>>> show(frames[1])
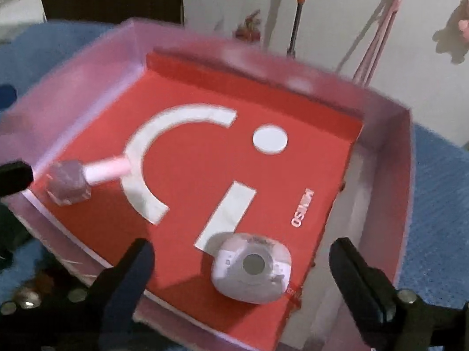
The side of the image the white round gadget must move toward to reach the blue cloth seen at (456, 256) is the right.
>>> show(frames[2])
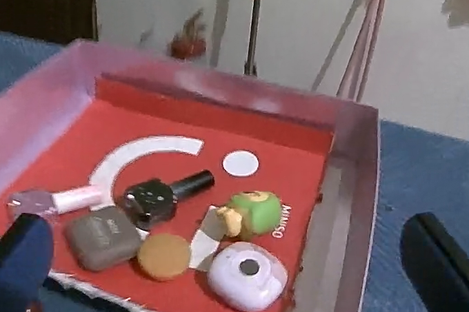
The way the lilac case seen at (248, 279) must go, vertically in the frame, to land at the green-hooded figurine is up.
